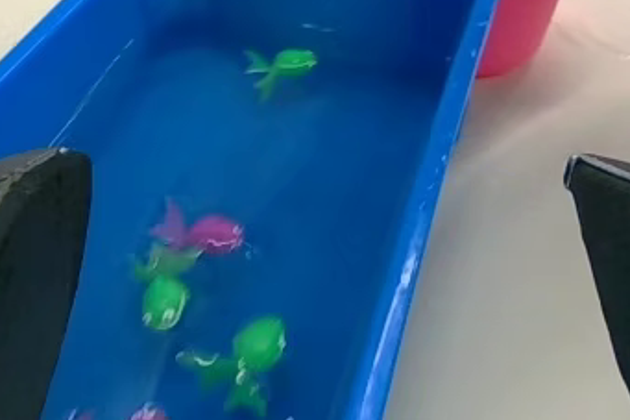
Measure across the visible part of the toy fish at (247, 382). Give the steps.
True span ~ 2.8 cm
Endpoints: (233, 348), (262, 416)
Span in the image = sqrt((262 - 233)**2 + (416 - 348)**2) = 74 px
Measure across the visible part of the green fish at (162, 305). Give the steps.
True span ~ 2.1 cm
Endpoints: (153, 328), (173, 278)
Span in the image = sqrt((173 - 153)**2 + (328 - 278)**2) = 54 px
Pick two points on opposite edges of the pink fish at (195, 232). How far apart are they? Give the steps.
True span ~ 3.7 cm
Endpoints: (163, 222), (239, 246)
Span in the image = sqrt((239 - 163)**2 + (246 - 222)**2) = 80 px
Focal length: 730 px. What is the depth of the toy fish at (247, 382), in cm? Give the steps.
Depth = focal length * true span / span in the image = 730 * 2.8 / 74 = 27.6 cm
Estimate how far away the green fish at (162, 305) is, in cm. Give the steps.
Depth = focal length * true span / span in the image = 730 * 2.1 / 54 = 28.4 cm
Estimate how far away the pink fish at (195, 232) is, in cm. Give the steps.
Depth = focal length * true span / span in the image = 730 * 3.7 / 80 = 33.8 cm
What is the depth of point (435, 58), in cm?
37.9
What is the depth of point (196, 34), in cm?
41.7
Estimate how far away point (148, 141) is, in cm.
36.9
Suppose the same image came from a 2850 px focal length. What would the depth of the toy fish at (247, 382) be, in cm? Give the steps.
Depth = focal length * true span / span in the image = 2850 * 2.8 / 74 = 107.8 cm
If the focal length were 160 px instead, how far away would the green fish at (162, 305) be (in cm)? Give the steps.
Depth = focal length * true span / span in the image = 160 * 2.1 / 54 = 6.2 cm
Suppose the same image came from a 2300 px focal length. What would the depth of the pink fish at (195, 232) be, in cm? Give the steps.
Depth = focal length * true span / span in the image = 2300 * 3.7 / 80 = 106.4 cm
